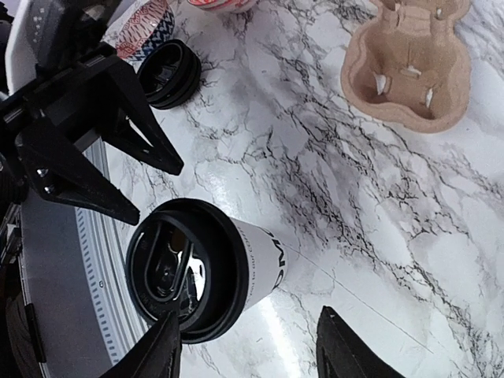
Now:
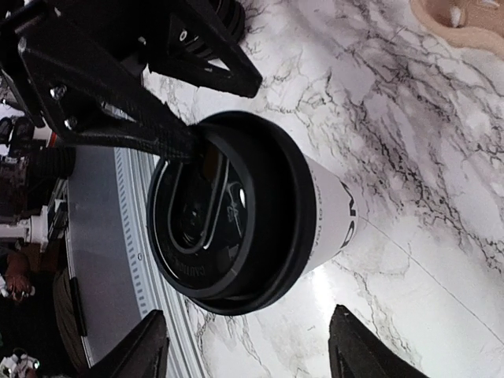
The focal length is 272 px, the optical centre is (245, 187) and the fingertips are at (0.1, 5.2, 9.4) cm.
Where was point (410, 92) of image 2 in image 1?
[336, 150]
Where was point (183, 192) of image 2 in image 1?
[156, 256]
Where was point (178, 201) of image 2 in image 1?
[153, 263]
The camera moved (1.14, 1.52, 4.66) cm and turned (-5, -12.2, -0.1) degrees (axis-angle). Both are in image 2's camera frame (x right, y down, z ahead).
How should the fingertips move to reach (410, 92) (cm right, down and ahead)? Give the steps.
Match in image 1: (336, 150)
Lens distortion: too large to triangulate
Depth ≈ 16.0 cm
Right of the camera ≈ 11.7 cm
Down from the camera ≈ -6.7 cm
From the fingertips = (right, down, depth) - fingertips = (11.7, -6.7, 16.0) - (0.1, 5.2, 9.4) = (11.6, -11.9, 6.6) cm
Would closing now pinch that exact spot? no
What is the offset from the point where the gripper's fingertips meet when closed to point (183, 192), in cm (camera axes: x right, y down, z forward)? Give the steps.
Match in image 1: (156, 256)
Lens distortion: too large to triangulate
Depth ≈ 11.2 cm
Right of the camera = (x - centre x) · depth / focal length = (183 - 245) · 11.2 / 272 = -2.6 cm
Down from the camera = (y - centre y) · depth / focal length = (192 - 187) · 11.2 / 272 = 0.2 cm
From the fingertips = (right, down, depth) - fingertips = (-2.6, 0.2, 11.2) - (0.1, 5.2, 9.4) = (-2.7, -5.0, 1.8) cm
Would closing now pinch that exact spot? no
